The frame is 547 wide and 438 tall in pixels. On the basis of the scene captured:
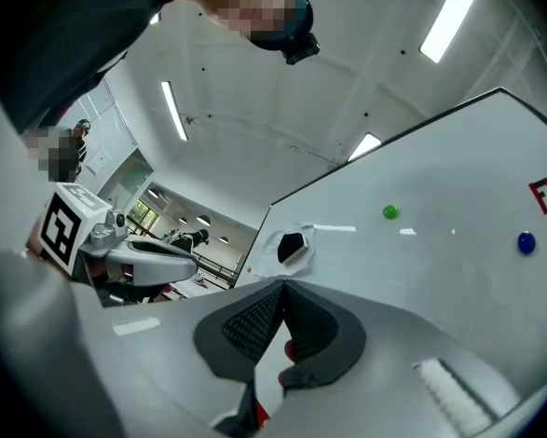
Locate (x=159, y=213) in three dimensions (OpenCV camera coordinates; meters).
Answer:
(-5.613, -0.180, 5.998)

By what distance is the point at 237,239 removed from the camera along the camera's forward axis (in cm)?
526.2

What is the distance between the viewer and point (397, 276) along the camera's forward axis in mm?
176

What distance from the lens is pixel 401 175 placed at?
248 millimetres

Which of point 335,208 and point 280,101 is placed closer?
point 335,208

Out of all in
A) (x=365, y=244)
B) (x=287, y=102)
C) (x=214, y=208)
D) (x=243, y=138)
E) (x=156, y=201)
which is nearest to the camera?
(x=365, y=244)

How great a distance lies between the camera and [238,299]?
0.072m

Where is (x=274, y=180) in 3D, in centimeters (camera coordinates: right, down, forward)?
(1.8, -102.3, 362.8)

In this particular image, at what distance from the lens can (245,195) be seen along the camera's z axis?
3701mm

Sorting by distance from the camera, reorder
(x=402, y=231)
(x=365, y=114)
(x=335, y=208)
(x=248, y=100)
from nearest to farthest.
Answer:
1. (x=402, y=231)
2. (x=335, y=208)
3. (x=365, y=114)
4. (x=248, y=100)

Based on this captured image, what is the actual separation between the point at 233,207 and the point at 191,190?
1.283m

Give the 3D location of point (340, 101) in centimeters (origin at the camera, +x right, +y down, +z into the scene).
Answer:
(97.9, -176.7, 156.0)

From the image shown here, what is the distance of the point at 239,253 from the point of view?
5463mm

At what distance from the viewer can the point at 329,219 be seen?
40.5 cm

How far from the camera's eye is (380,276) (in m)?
0.202

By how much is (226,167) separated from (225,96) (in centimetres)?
185.9

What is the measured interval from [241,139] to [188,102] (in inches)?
67.40

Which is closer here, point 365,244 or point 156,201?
point 365,244

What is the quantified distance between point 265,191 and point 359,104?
286.5cm

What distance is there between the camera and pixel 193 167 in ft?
12.112

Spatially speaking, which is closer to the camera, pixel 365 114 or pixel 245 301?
pixel 245 301

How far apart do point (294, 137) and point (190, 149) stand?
10.167 feet

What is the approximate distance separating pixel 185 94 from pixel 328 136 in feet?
10.959
